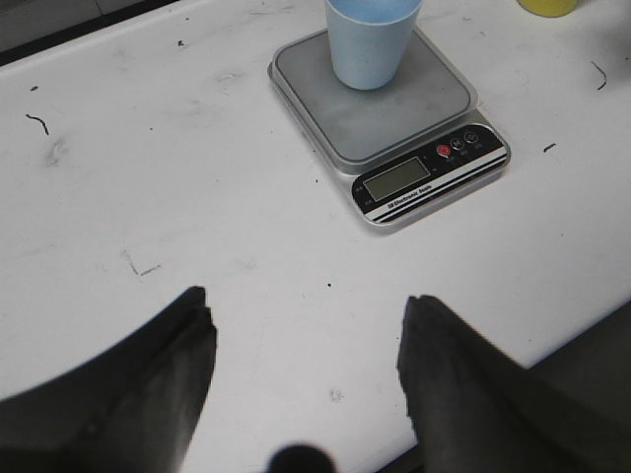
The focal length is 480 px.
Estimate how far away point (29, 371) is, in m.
0.352
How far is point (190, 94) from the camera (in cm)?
47.1
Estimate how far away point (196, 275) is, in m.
0.385
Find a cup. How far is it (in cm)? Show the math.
Pixel: (369, 30)
Opposite edges: (329, 44), (406, 44)
Size in the image = 406 − 329 = 77 px
True size ≈ 6.1 cm
Depth = focal length × true size ÷ size in the image = 480 × 6.1 ÷ 77 = 38.0 cm
